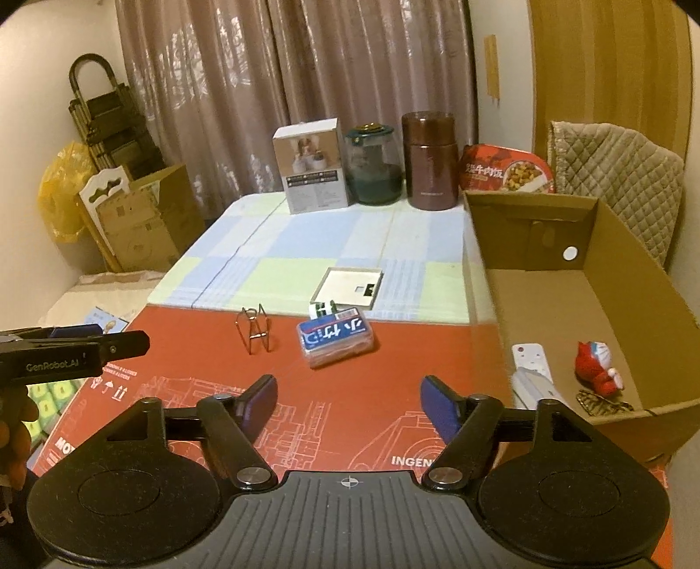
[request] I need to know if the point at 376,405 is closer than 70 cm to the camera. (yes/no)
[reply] yes
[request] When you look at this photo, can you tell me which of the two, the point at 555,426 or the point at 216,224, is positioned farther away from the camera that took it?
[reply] the point at 216,224
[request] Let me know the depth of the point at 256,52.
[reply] approximately 119.1 cm
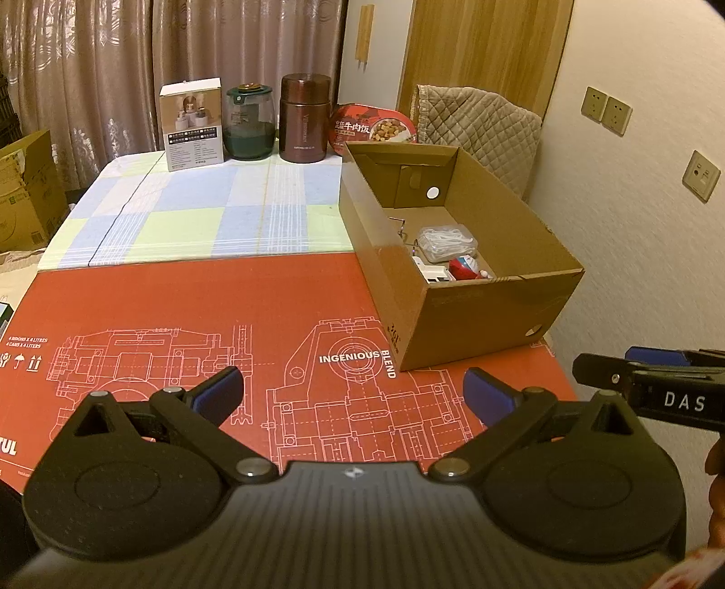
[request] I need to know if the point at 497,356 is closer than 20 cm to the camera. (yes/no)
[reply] no
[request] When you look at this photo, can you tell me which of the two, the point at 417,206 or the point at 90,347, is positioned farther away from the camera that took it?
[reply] the point at 417,206
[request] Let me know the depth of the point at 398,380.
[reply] approximately 35.4 cm
